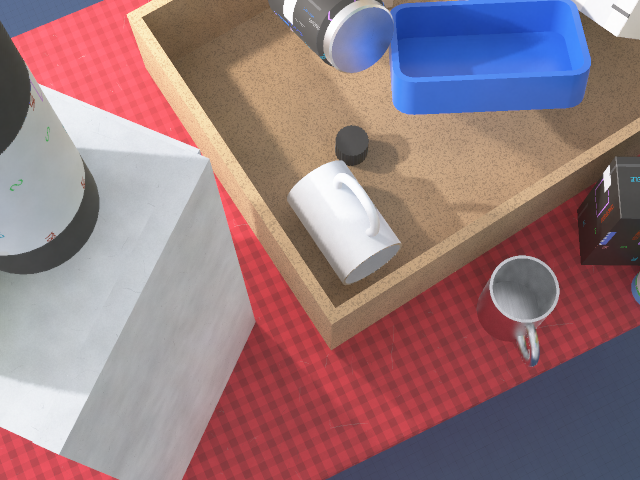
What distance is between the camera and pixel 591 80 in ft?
3.775

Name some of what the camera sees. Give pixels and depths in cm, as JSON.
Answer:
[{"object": "cap", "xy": [351, 145], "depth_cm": 109.4}, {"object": "mug", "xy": [343, 222], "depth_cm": 101.9}]

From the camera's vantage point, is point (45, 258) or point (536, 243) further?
point (536, 243)

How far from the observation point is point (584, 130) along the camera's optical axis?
1.131m

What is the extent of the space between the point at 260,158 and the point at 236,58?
131 millimetres

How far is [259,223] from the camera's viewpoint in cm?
101.0

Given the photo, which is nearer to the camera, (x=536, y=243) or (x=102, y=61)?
(x=536, y=243)

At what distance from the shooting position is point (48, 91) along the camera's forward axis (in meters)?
0.653

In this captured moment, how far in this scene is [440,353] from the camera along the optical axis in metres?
1.054

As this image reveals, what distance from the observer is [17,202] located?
0.516 meters

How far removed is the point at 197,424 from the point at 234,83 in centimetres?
40.5

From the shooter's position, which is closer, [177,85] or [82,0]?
[177,85]

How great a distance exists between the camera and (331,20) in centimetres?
97.5

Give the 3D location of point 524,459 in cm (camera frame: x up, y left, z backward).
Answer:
(-41.9, -39.0, -188.7)

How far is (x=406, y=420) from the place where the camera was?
103.2cm

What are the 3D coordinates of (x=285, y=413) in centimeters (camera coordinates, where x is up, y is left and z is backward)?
(-18.2, 3.6, -103.5)

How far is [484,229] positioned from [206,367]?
30.4 cm

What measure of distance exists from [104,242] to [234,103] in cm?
54.8
